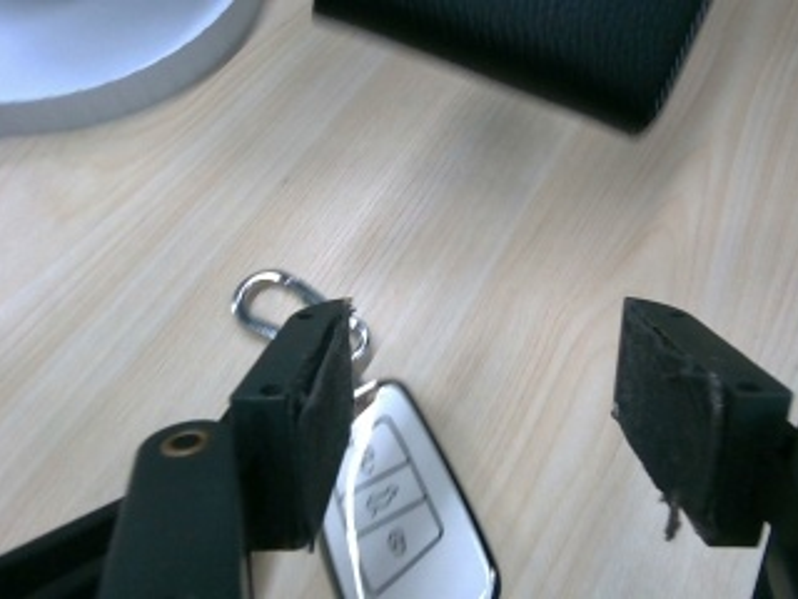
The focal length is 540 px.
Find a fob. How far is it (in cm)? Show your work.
Pixel: (402, 532)
Edges: (324, 542), (453, 481)
Apparent size = √((453 − 324)² + (542 − 481)²) = 143 px
Physical size ≈ 3.6 cm
Distance = focal length × physical size / apparent size = 540 × 3.6 / 143 = 13.6 cm
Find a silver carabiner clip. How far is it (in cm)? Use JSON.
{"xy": [265, 280], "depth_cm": 17.7}
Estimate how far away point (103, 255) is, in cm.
17.8
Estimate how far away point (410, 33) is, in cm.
15.0
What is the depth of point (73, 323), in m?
0.168
